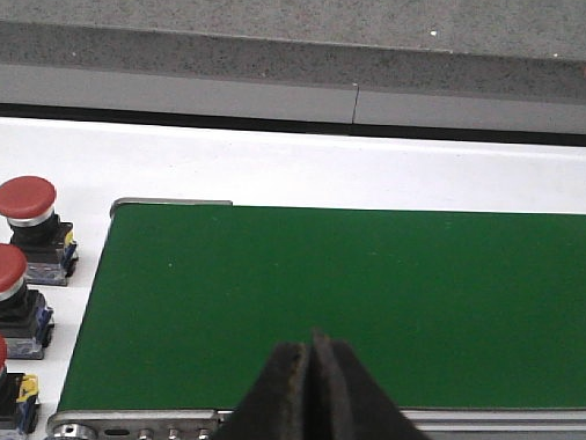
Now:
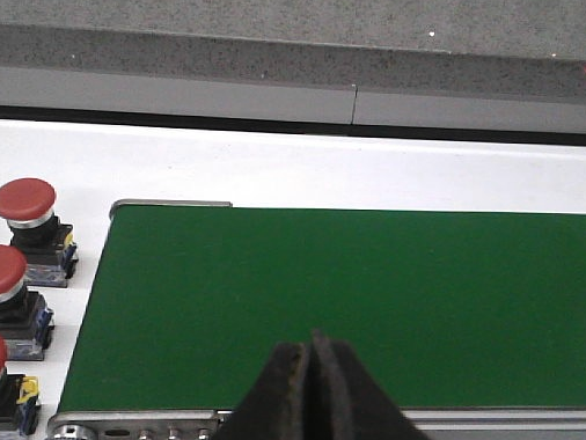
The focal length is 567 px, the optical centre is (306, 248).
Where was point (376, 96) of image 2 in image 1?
[378, 96]
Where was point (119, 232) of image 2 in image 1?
[120, 230]
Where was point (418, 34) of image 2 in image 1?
[420, 33]
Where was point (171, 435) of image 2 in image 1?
[171, 435]
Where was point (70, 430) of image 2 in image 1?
[69, 429]
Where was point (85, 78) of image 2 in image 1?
[85, 76]
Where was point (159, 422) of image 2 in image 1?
[159, 421]
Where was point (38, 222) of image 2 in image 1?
[38, 221]
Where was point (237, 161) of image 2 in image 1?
[238, 160]
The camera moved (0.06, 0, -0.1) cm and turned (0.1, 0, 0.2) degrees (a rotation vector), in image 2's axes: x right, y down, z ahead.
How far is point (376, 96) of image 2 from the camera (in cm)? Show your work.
Same point in image 1: (378, 96)
Lens distortion: small
Without the rotation = (378, 96) rotated by (-0.1, 0, -0.2) degrees = (377, 97)
Shift in x = 377 - 376 = 1 px, too small to triangulate
Estimated depth ≈ 53.9 cm
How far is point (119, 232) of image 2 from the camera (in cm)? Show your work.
Same point in image 1: (120, 230)
Lens distortion: small
Without the rotation = (120, 230) rotated by (-0.1, 0, -0.2) degrees = (120, 232)
Shift in x = 120 - 119 = 1 px, too small to triangulate
Estimated depth ≈ 35.8 cm
